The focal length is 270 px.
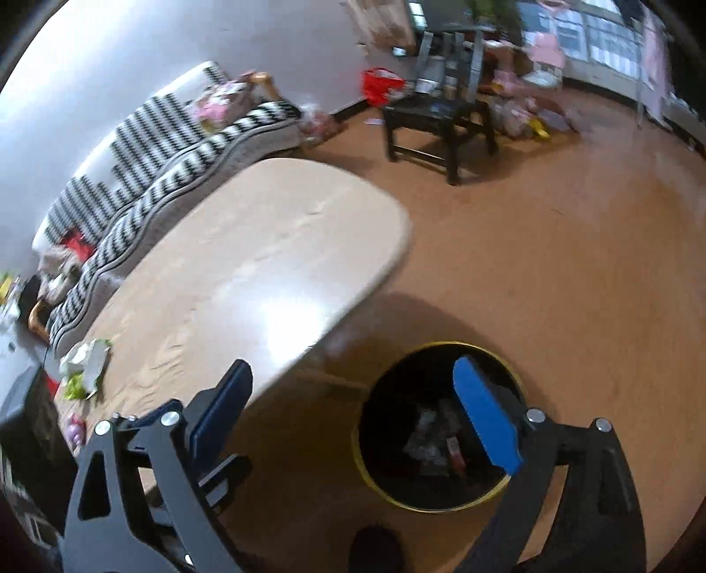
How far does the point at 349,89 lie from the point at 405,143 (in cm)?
92.8

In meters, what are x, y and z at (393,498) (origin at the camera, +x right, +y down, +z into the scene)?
(0.049, 0.261, 0.260)

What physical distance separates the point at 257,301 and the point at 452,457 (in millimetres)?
442

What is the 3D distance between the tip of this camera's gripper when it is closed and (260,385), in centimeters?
12.2

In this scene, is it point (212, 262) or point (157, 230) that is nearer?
point (212, 262)

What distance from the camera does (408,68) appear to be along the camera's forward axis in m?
1.820

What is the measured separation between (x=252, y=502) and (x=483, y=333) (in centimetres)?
74.1

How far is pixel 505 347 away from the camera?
0.563m

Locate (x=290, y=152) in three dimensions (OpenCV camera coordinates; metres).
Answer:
(-0.268, -0.578, 1.016)

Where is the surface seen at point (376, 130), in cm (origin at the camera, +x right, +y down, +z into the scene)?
(14.5, -101.8, 152.2)

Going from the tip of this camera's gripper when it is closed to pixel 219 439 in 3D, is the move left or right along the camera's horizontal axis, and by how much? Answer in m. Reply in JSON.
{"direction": "left", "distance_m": 0.048}

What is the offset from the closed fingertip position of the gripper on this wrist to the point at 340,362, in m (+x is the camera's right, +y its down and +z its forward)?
(-0.036, 0.156, 0.567)

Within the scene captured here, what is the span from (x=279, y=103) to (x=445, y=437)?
126.0cm

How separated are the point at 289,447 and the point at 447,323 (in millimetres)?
511

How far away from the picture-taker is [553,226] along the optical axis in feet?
2.279

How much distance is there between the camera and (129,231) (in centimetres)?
77.0

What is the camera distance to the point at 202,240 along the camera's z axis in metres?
0.411

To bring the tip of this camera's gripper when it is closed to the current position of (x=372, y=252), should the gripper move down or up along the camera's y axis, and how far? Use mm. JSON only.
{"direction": "up", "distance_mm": 71}

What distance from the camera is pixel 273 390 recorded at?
8.44 inches

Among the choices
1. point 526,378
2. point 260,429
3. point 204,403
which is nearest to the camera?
point 204,403

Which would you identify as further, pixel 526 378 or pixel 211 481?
pixel 526 378

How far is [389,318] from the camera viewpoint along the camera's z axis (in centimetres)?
72.5

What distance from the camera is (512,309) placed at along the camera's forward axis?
61.0 centimetres

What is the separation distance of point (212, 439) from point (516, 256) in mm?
824

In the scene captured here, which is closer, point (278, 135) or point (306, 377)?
point (306, 377)

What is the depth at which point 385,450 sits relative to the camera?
472 mm

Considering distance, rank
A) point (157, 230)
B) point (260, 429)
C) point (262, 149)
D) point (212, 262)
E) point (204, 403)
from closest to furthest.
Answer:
point (204, 403), point (212, 262), point (260, 429), point (157, 230), point (262, 149)
